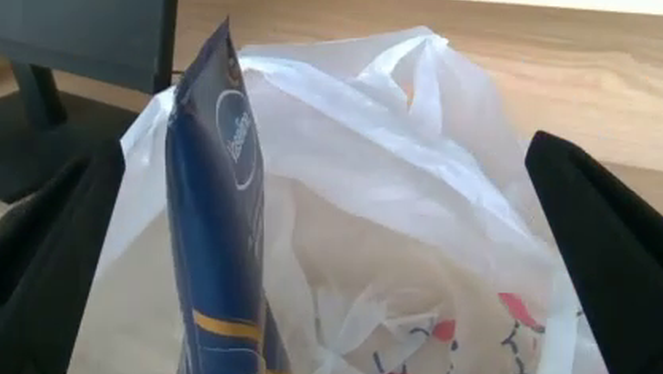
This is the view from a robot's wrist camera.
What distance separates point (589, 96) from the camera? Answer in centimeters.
47.5 cm.
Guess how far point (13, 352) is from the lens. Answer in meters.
0.069 m.
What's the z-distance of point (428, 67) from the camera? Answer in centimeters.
27.3 cm.
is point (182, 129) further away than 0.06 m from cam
Yes.
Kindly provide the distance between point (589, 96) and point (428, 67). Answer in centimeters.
26.9 cm.
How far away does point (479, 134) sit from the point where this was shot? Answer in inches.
11.0 in.
